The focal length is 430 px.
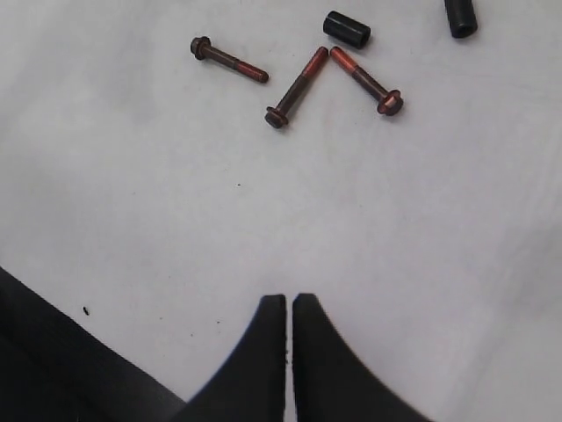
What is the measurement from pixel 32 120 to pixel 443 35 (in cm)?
37.9

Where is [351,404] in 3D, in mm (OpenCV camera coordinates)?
(11, 35, 71)

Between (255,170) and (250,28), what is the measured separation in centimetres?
12.6

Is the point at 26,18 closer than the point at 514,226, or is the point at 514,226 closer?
the point at 514,226

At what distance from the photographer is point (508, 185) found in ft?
0.946

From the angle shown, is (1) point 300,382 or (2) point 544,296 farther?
(2) point 544,296

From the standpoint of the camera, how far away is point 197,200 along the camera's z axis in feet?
1.160

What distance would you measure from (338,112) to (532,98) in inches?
5.20

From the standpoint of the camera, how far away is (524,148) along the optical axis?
29.0cm

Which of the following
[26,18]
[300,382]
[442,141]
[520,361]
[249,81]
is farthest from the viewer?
[26,18]

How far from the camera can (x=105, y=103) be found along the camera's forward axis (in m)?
0.400

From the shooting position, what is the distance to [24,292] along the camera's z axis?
384mm

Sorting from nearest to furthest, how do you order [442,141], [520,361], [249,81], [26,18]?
[520,361] < [442,141] < [249,81] < [26,18]

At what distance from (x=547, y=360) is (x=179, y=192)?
283mm

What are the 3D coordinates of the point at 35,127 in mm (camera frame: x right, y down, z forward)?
(-240, -62, 418)

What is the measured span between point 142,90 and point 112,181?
3.37 inches

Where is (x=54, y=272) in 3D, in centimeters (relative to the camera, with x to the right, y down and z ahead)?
(-20.2, 6.9, 37.9)

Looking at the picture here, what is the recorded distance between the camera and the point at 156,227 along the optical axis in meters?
0.359

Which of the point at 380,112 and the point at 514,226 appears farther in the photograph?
the point at 380,112

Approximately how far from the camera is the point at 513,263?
27.8 centimetres

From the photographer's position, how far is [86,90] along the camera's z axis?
16.13 inches

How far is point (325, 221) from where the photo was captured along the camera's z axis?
1.047 ft

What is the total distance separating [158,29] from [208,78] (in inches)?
3.01
